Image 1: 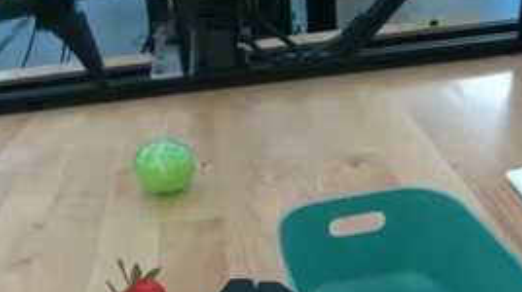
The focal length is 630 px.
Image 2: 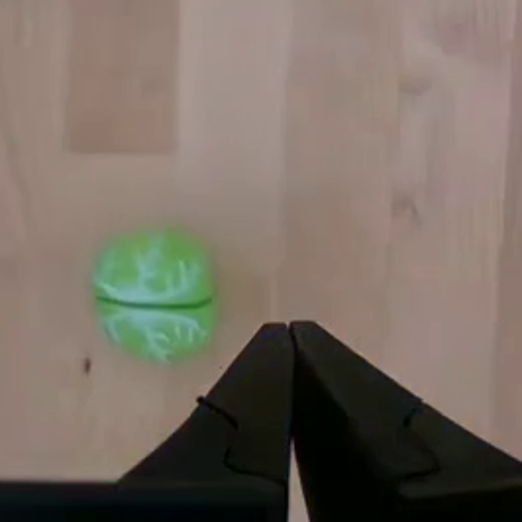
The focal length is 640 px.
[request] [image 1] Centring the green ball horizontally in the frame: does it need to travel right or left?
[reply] right
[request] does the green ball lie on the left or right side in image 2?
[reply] left
